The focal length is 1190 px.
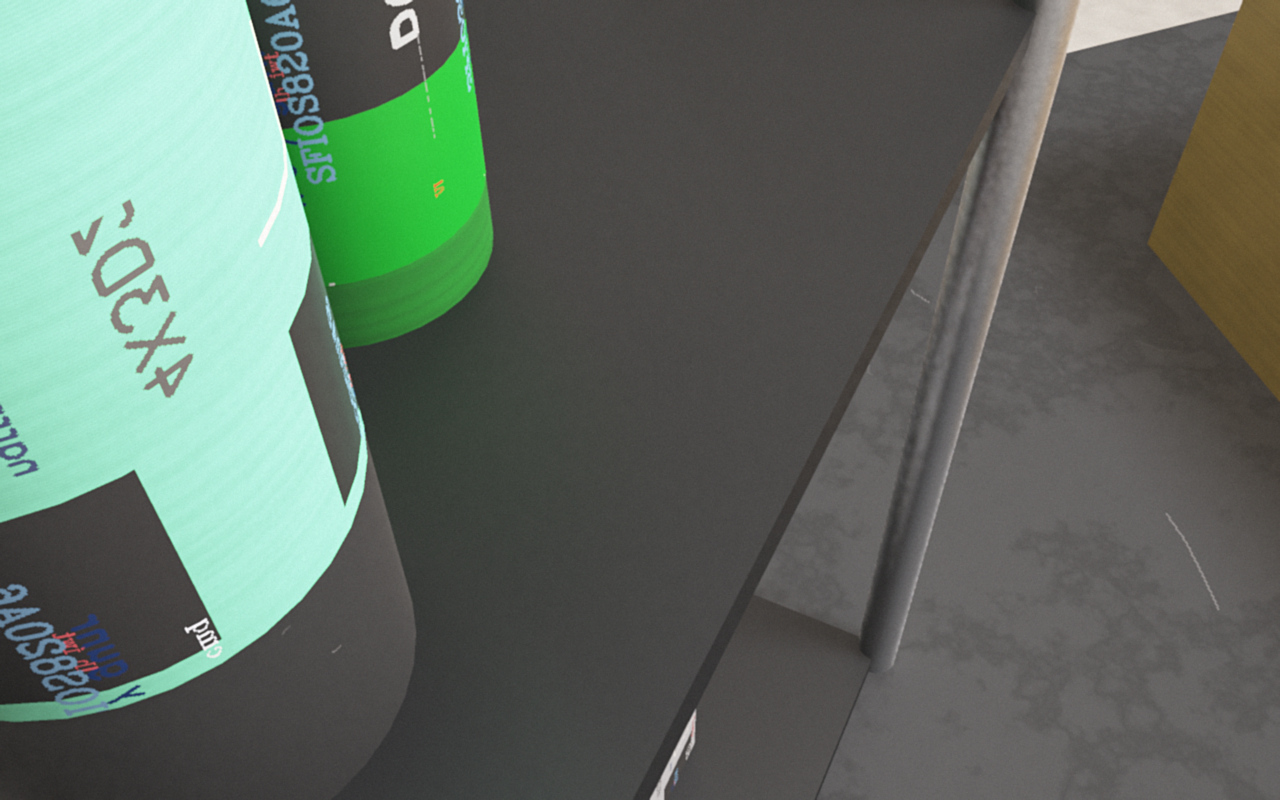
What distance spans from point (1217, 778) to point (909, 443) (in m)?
0.21

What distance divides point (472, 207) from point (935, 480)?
0.831 ft

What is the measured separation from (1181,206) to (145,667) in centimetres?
66.9

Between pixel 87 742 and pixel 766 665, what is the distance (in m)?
0.41

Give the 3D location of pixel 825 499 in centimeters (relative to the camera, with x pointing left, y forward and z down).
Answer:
(-9.1, 58.3, 4.9)

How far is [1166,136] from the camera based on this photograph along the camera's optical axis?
0.78m

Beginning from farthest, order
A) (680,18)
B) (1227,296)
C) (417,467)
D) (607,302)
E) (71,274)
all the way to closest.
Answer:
1. (1227,296)
2. (680,18)
3. (607,302)
4. (417,467)
5. (71,274)

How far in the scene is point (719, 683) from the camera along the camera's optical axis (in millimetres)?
505

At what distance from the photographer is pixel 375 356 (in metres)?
0.21

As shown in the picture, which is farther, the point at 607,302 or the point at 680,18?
the point at 680,18

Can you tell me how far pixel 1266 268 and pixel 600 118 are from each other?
483 millimetres

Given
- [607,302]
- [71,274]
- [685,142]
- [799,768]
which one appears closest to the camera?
[71,274]

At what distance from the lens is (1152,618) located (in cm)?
53.6

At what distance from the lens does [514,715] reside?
0.17 meters

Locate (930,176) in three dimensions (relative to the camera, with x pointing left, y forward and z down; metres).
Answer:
(-0.060, 0.245, -0.046)

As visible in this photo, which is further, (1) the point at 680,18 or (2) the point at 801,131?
(1) the point at 680,18

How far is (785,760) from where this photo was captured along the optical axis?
48.2 cm

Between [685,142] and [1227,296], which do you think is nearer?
[685,142]

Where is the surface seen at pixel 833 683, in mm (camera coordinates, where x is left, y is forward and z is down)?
(-82, 504, 120)

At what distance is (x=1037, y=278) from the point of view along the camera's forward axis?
68.9cm

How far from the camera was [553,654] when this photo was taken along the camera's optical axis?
17.1 centimetres

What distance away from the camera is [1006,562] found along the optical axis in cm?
55.7

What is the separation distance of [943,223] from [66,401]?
67.8 cm
